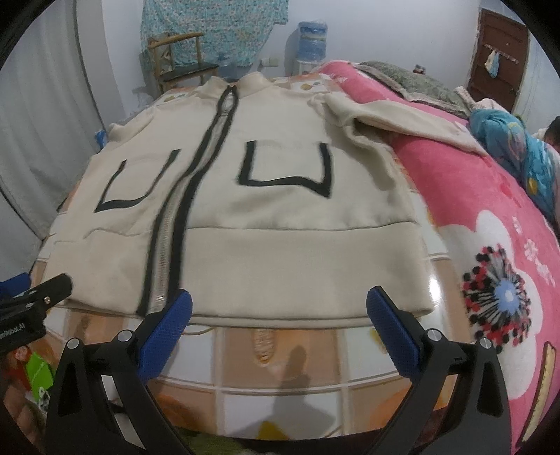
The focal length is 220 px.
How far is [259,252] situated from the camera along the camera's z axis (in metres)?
0.20

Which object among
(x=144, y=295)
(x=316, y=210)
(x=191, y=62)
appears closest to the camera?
(x=144, y=295)

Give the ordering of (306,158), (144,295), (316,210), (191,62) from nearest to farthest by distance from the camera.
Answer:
(144,295)
(316,210)
(306,158)
(191,62)

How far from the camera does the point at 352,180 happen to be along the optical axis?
25.7cm

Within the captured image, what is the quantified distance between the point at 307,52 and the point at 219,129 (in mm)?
1716

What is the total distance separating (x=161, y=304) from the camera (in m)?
0.17

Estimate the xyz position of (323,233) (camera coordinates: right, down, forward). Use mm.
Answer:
(45, 2, 209)

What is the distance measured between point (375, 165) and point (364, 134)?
10.7 cm

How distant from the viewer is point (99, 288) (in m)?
0.16

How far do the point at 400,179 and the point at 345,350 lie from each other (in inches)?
7.58

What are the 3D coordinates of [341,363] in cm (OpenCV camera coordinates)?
(5.1, 10.6, 14.6)

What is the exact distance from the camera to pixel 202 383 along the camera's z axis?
0.14m

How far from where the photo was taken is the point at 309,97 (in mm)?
453

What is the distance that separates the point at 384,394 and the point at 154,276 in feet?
0.76

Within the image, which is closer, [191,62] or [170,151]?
[170,151]

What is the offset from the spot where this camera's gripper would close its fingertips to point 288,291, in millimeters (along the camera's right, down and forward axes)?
(8, 14, 48)

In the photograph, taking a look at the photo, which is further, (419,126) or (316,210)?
(419,126)

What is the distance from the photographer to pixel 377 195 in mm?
231

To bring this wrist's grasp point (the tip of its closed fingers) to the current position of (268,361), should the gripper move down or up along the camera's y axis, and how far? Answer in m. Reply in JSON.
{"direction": "down", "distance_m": 0.067}

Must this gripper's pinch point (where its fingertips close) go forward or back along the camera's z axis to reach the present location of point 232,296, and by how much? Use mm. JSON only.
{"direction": "forward", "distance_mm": 46}

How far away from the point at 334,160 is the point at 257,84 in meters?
0.32

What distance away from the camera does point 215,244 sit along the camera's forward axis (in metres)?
0.20

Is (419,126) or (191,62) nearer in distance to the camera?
(419,126)

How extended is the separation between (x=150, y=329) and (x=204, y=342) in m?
0.10

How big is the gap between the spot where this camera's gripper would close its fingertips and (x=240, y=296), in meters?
0.06

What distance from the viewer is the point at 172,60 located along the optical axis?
129.2 centimetres

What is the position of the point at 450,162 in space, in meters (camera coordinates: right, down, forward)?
(0.281, -0.113, 0.255)
